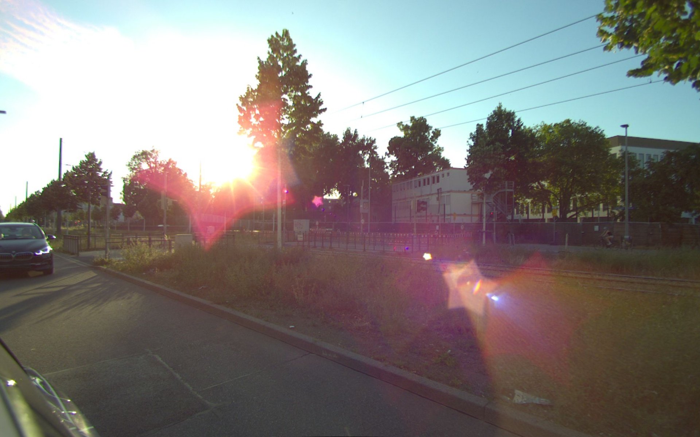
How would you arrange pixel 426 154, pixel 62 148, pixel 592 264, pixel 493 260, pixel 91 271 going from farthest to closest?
pixel 426 154
pixel 62 148
pixel 493 260
pixel 592 264
pixel 91 271

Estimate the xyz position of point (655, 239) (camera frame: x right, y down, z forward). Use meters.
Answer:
(24.94, 1.72, 29.14)

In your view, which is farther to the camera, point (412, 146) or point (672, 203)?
point (412, 146)

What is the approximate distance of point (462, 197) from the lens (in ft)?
146

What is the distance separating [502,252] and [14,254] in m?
17.5

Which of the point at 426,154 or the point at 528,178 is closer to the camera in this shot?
the point at 528,178

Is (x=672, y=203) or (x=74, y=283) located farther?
(x=672, y=203)

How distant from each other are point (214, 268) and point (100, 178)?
20.8m

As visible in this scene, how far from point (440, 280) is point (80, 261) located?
14650 millimetres

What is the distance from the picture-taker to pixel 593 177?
53.6 meters

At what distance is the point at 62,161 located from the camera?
36000 millimetres

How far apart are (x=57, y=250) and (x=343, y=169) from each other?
35.4 metres

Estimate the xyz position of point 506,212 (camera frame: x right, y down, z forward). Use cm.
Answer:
(1936, -52, 4348)

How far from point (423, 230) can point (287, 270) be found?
33130 mm

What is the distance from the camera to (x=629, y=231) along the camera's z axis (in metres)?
30.3

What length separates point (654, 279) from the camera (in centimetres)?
1130

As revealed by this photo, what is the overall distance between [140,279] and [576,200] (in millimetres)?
75566

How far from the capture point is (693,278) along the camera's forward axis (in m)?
10.9

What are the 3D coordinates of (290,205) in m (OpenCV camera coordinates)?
(-11.44, -2.37, 76.94)

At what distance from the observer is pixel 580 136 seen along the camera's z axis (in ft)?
181

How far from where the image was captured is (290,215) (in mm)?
77303

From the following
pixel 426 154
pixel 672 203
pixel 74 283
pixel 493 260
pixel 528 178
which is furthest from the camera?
pixel 426 154

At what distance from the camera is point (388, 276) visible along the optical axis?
889cm
